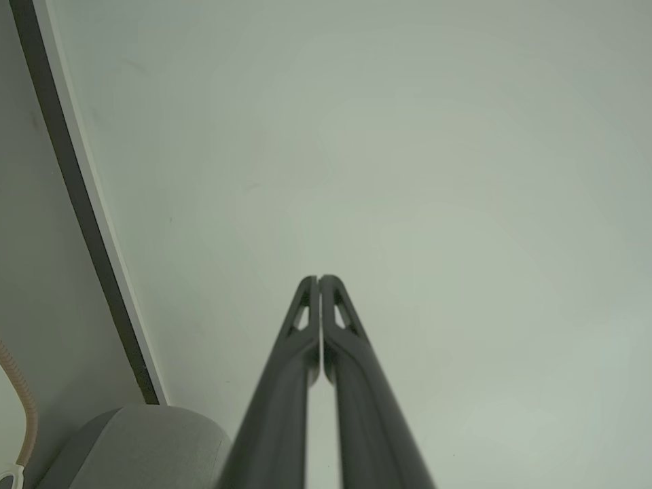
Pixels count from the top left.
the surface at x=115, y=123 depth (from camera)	58.4 centimeters
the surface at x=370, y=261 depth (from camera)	71.9 centimeters
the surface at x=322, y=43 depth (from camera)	54.0 centimeters
